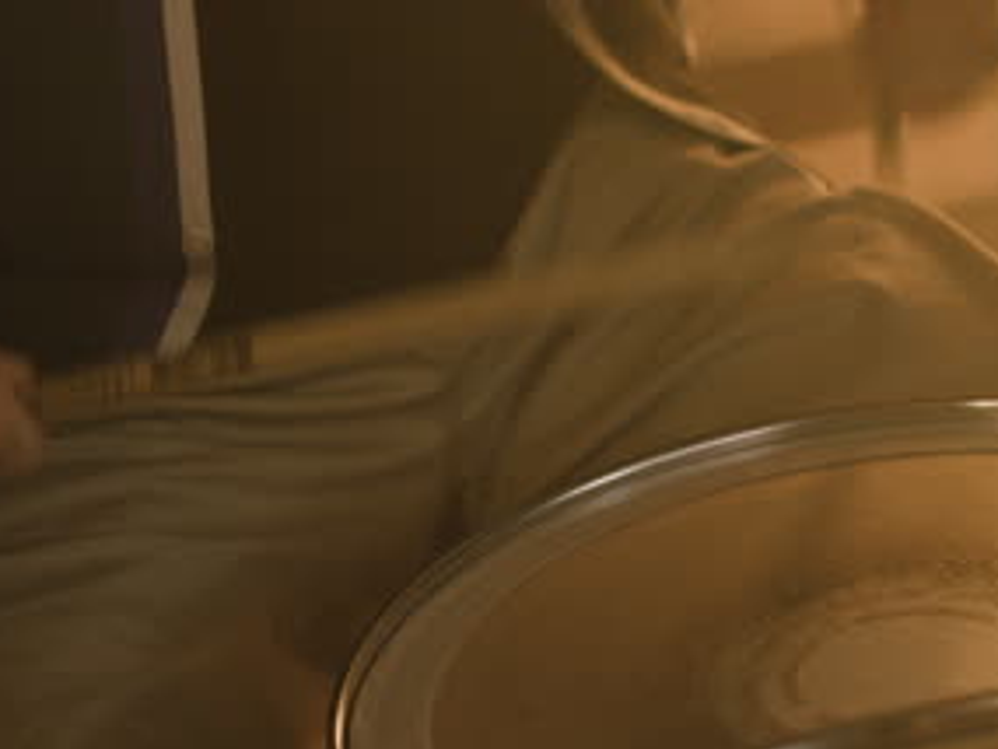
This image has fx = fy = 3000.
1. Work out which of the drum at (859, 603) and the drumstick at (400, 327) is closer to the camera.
the drum
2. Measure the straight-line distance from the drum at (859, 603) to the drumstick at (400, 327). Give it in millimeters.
292 mm
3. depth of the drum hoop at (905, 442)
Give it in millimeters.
943 mm
